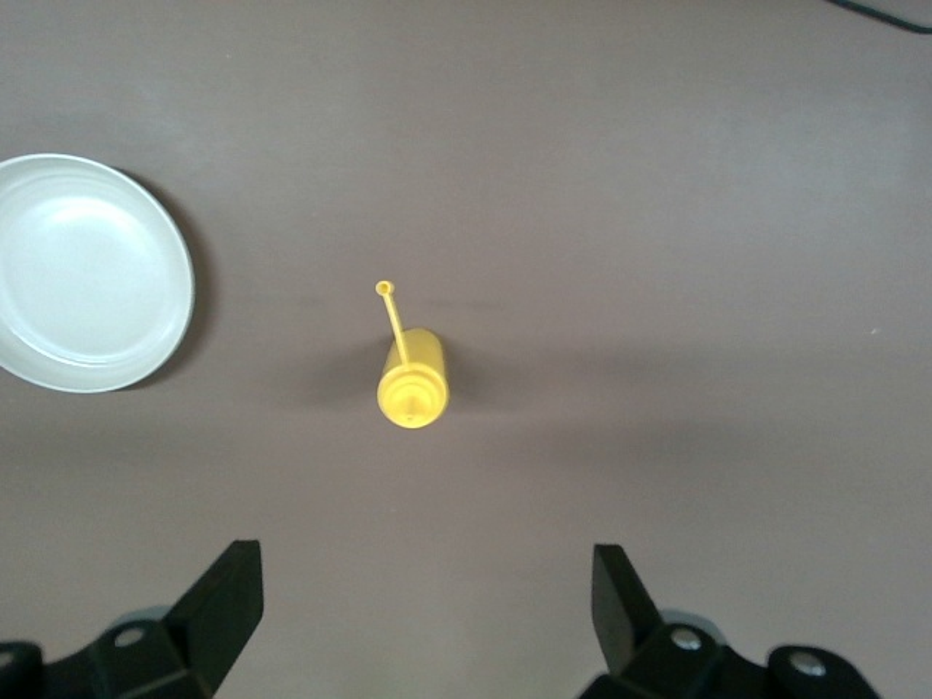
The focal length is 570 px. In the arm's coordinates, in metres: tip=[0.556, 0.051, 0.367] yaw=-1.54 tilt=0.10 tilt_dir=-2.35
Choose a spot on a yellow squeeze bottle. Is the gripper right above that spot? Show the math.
Yellow squeeze bottle: pixel (412, 386)
Where the gripper would land: (428, 380)
Gap right in the picture ≈ -0.010 m
Gap up in the picture ≈ -0.004 m
Picture right, in the arm's axes = (cos(yaw), sin(yaw)) = (cos(-1.54), sin(-1.54)) = (0.031, -1.000)
Picture up, in the arm's axes = (-sin(yaw), cos(yaw)) = (1.000, 0.031)
Move = gap right * picture right + gap up * picture up = -0.010 * (0.031, -1.000) + (-0.004) * (1.000, 0.031) = (-0.004, 0.010) m
Goal = tip + move = (0.556, 0.051) + (-0.004, 0.010) = (0.552, 0.061) m
Length of the move = sqrt((-0.004)^2 + 0.010^2) = 0.011 m
Lined up (within 0.02 m)? 0.011 < 0.02, so yes
